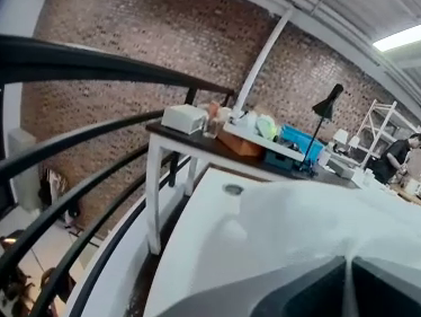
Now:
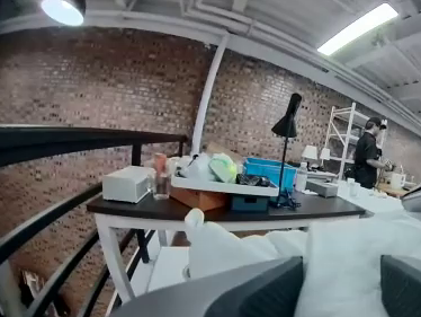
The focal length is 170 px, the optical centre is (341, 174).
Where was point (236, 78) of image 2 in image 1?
[292, 51]
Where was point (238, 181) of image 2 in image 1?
[274, 140]
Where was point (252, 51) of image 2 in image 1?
[312, 29]
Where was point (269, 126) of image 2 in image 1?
[310, 102]
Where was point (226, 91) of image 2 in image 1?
[280, 60]
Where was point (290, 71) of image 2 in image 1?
[344, 56]
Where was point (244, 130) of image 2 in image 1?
[287, 99]
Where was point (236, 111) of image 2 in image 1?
[285, 80]
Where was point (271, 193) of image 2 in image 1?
[298, 158]
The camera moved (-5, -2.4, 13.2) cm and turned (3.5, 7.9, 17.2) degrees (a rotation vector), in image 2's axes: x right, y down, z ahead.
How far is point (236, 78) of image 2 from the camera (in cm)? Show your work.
Match in image 1: (292, 51)
Lens distortion: too large to triangulate
Depth ≈ 214.9 cm
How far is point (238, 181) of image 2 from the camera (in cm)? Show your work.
Match in image 1: (274, 140)
Lens distortion: too large to triangulate
Depth ≈ 59.5 cm
